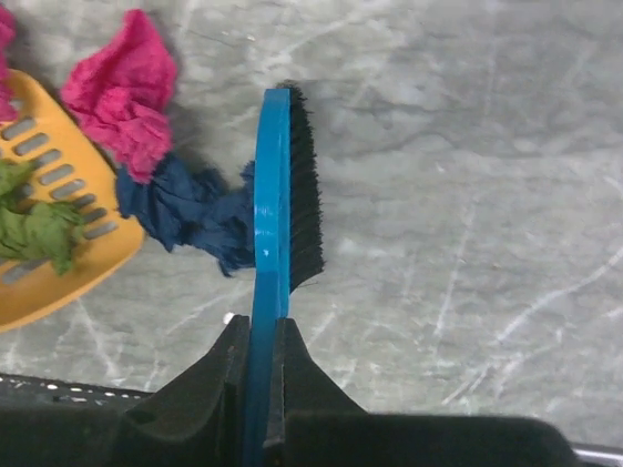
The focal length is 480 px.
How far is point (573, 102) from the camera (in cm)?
19.7
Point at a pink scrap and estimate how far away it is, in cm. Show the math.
Pixel: (116, 93)
Edges: (95, 141), (172, 60)
Apparent size = √((172 - 95)² + (141 - 60)²) = 112 px
True size ≈ 4.8 cm
Depth = focal length · true size / apparent size = 480 · 4.8 / 112 = 20.6 cm
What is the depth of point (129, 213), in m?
0.22
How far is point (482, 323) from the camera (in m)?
0.27
